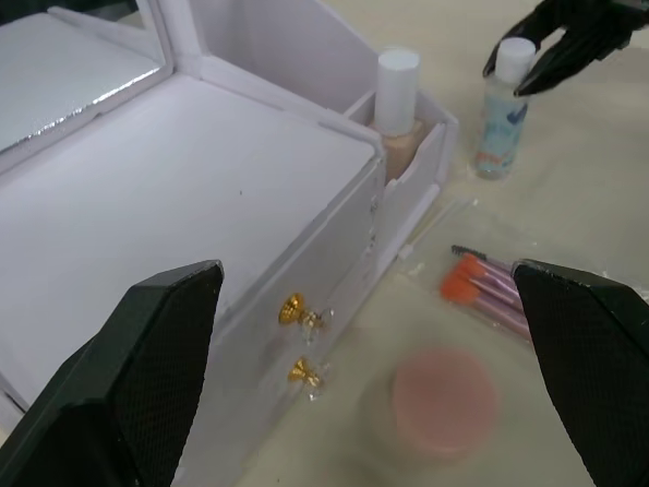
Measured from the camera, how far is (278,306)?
0.163m

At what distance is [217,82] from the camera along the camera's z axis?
0.224 m

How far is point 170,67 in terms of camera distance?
0.744 feet

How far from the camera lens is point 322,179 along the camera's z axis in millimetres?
178

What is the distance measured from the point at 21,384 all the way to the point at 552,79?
0.325 m

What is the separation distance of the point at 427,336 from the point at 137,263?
173 millimetres

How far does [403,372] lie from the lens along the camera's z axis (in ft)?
0.755

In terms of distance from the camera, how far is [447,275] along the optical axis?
0.284 metres

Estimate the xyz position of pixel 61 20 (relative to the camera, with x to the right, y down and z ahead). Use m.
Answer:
(-0.162, -0.137, 0.260)

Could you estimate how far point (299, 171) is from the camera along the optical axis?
0.595ft

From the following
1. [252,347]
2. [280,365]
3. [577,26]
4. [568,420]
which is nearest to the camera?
[568,420]

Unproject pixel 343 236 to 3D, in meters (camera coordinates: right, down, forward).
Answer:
(0.008, -0.003, 0.191)

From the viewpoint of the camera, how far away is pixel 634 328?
0.065 m

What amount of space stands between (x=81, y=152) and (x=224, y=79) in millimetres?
78

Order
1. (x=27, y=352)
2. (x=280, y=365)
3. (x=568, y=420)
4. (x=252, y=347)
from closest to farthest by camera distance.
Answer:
(x=568, y=420), (x=27, y=352), (x=252, y=347), (x=280, y=365)

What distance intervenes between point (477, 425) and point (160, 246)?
169 millimetres

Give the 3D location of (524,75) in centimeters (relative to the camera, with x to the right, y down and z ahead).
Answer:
(13.7, -11.5, 29.0)

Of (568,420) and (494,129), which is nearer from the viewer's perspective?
(568,420)

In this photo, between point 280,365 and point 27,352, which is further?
point 280,365

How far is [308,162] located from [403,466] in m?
0.154

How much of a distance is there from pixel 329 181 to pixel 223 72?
0.311 feet

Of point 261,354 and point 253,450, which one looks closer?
point 261,354

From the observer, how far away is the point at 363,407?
231mm
